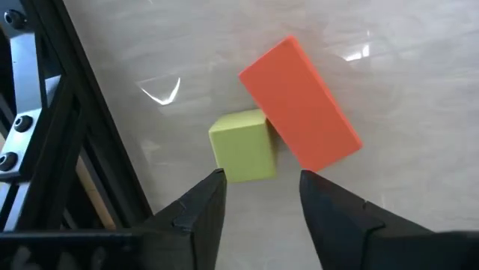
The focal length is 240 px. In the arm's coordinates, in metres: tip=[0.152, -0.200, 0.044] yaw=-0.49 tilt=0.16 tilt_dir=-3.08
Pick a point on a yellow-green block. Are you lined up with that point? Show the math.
Yellow-green block: at (242, 146)
Spot straight below the gripper: (265, 166)
Error right in the image ~ -0.012 m
Error up in the image ~ 0.010 m
Image right, in the arm's axes = (cos(yaw), sin(yaw)) = (cos(-0.49), sin(-0.49)) = (0.882, -0.471)
Image up, in the arm's axes = (-sin(yaw), cos(yaw)) = (0.471, 0.882)
Move = error right * image right + error up * image up = -0.012 * (0.882, -0.471) + 0.010 * (0.471, 0.882) = (-0.006, 0.014) m
New position = tip + move = (0.152, -0.200) + (-0.006, 0.014) = (0.146, -0.186) m
Distance to move = sqrt((-0.006)**2 + 0.014**2) = 0.015 m
Lined up (within 0.02 m)? 0.015 < 0.02, so yes
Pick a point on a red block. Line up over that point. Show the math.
Red block: at (301, 104)
Spot straight below the gripper: (265, 166)
Error right in the image ~ 0.015 m
Error up in the image ~ 0.029 m
Image right, in the arm's axes = (cos(yaw), sin(yaw)) = (cos(-0.49), sin(-0.49)) = (0.882, -0.471)
Image up, in the arm's axes = (-sin(yaw), cos(yaw)) = (0.471, 0.882)
Move = error right * image right + error up * image up = 0.015 * (0.882, -0.471) + 0.029 * (0.471, 0.882) = (0.027, 0.019) m
New position = tip + move = (0.152, -0.200) + (0.027, 0.019) = (0.179, -0.181) m
Distance to move = sqrt(0.027**2 + 0.019**2) = 0.033 m
Lined up to begin with (within 0.02 m)? 0.033 >= 0.02, so no
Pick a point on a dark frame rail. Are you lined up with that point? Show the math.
Dark frame rail: at (45, 135)
Spot straight below the gripper: (265, 166)
Error right in the image ~ -0.114 m
Error up in the image ~ 0.013 m
Image right, in the arm's axes = (cos(yaw), sin(yaw)) = (cos(-0.49), sin(-0.49)) = (0.882, -0.471)
Image up, in the arm's axes = (-sin(yaw), cos(yaw)) = (0.471, 0.882)
Move = error right * image right + error up * image up = -0.114 * (0.882, -0.471) + 0.013 * (0.471, 0.882) = (-0.094, 0.065) m
New position = tip + move = (0.152, -0.200) + (-0.094, 0.065) = (0.058, -0.135) m
Distance to move = sqrt((-0.094)**2 + 0.065**2) = 0.114 m
Lined up (within 0.02 m)? 0.114 >= 0.02, so no
